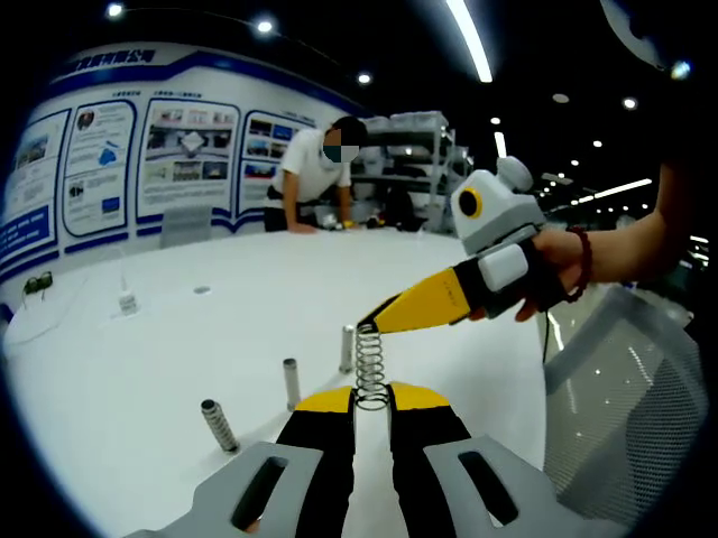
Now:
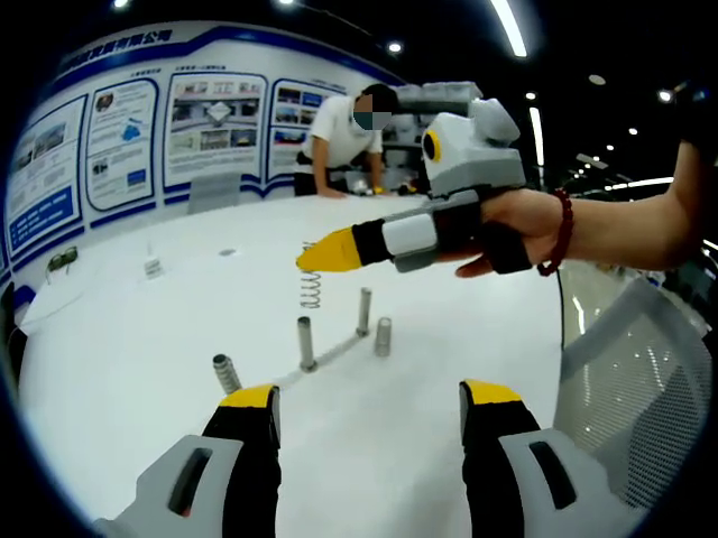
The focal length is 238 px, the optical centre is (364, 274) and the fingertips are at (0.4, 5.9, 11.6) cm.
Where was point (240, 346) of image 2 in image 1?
[223, 389]
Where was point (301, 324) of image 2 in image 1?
[286, 366]
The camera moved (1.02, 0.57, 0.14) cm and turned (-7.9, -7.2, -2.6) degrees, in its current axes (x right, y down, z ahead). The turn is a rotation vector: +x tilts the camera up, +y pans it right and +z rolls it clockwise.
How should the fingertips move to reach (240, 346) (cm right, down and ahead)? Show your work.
In image 1: (223, 389)
Lens distortion: too large to triangulate
Depth ≈ 22.6 cm
Right of the camera ≈ -13.6 cm
Down from the camera ≈ 7.9 cm
Offset = (right, down, depth) - fingertips = (-13.6, 7.9, 22.6) - (0.4, 5.9, 11.6) = (-14.0, 2.0, 11.0) cm
Between the fingers? no
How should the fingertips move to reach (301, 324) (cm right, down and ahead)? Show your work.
In image 1: (286, 366)
Lens distortion: too large to triangulate
Depth ≈ 18.9 cm
Right of the camera ≈ -5.3 cm
Down from the camera ≈ 4.1 cm
Offset = (right, down, depth) - fingertips = (-5.3, 4.1, 18.9) - (0.4, 5.9, 11.6) = (-5.7, -1.8, 7.3) cm
Between the fingers? no
